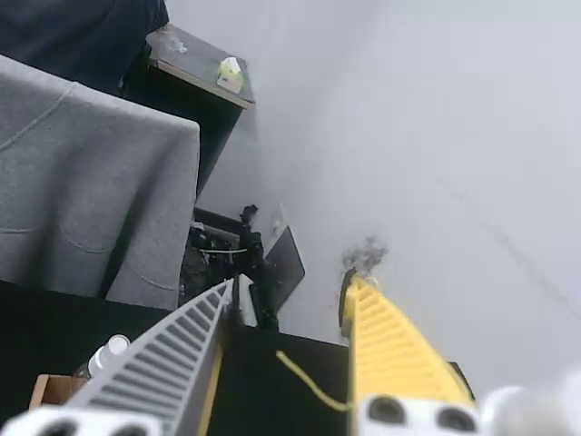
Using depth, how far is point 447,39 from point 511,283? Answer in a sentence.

Point 511,283 lies at a distance from point 447,39 of about 73.0 cm.

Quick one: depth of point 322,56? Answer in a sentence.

Point 322,56 lies at roughly 182.5 cm from the camera.

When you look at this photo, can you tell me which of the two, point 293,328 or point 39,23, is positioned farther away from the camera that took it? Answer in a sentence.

Given point 293,328 and point 39,23, the farther one from the lens is point 293,328.

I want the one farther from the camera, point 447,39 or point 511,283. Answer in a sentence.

Comparing point 447,39 with point 511,283, the object at greater depth is point 447,39.

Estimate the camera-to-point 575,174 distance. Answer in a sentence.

The depth of point 575,174 is 72.6 cm.

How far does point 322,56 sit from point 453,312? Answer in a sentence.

As the crow flies, point 453,312 to point 322,56 is 132.4 cm.

